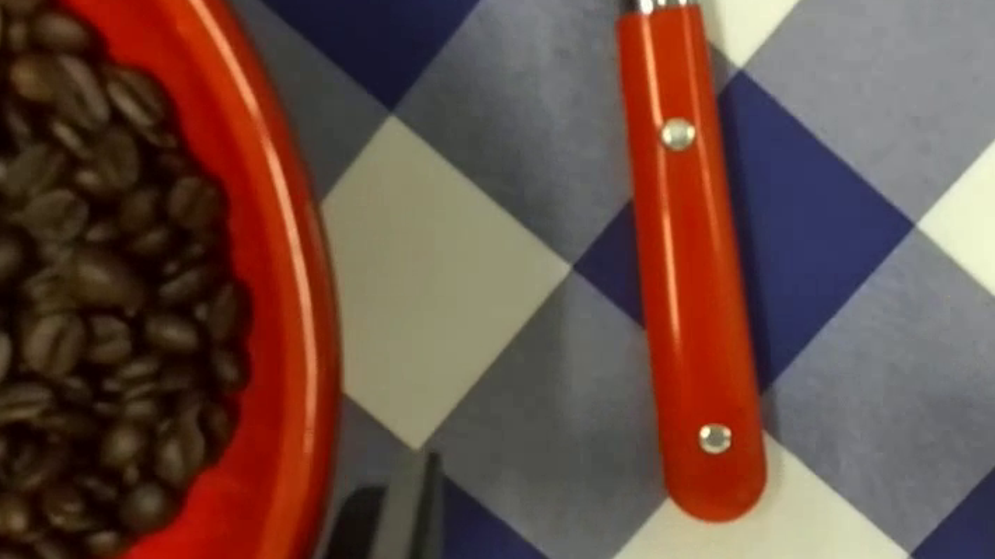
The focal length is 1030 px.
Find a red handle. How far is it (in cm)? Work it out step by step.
Position in the image: (695, 313)
Opposite edges: (659, 9), (721, 520)
Span in pixels = √((721 − 659)² + (520 − 9)²) = 515 px
True span ≈ 8.4 cm
Depth = focal length × true span / span in pixels = 1030 × 8.4 / 515 = 16.8 cm
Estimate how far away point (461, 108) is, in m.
0.174
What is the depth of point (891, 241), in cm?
17.7
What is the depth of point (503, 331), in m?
0.182
